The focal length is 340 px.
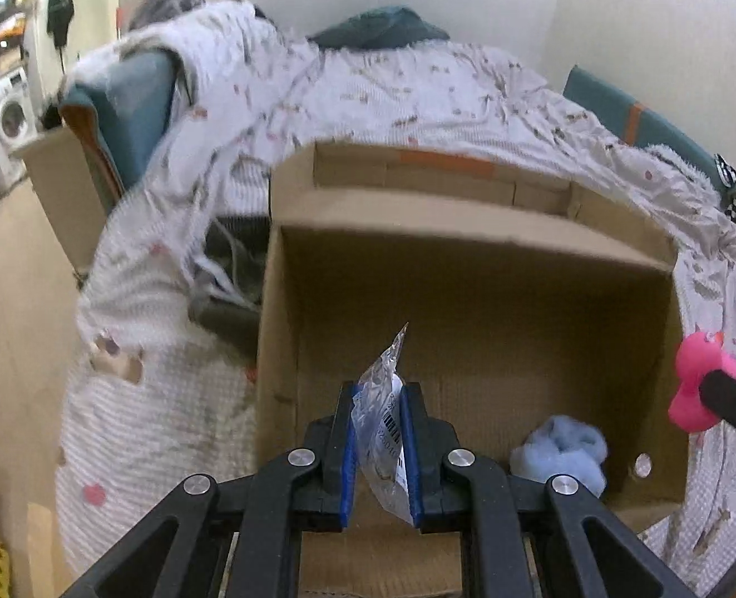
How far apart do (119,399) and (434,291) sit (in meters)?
0.284

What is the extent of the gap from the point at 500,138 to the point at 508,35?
111.0 centimetres

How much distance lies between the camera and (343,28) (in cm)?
103.7

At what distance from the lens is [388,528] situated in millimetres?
205

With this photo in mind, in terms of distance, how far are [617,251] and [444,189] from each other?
0.610 ft

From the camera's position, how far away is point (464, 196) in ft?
1.098

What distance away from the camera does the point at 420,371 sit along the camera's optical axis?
25.1 centimetres

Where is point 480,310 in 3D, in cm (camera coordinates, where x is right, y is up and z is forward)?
(9.1, -0.9, 26.9)

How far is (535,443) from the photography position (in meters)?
0.214

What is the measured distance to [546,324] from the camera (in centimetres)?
27.1

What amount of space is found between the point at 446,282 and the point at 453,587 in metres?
0.186

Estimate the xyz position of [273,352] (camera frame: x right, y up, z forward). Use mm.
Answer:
(-46, -26, 161)

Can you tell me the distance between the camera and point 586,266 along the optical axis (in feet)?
0.622

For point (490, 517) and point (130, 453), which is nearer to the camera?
point (490, 517)

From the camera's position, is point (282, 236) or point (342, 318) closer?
point (282, 236)

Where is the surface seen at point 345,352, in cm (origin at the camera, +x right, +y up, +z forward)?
(-1.7, -4.0, 25.2)

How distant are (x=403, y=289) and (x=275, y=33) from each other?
1265 millimetres

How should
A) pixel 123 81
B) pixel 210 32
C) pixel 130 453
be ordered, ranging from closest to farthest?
1. pixel 130 453
2. pixel 123 81
3. pixel 210 32

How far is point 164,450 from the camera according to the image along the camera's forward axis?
21.5cm

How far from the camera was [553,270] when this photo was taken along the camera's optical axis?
0.199 meters

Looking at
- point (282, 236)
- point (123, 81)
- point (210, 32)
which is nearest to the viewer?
point (282, 236)

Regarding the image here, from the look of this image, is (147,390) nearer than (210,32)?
Yes

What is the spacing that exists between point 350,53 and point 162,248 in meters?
1.171
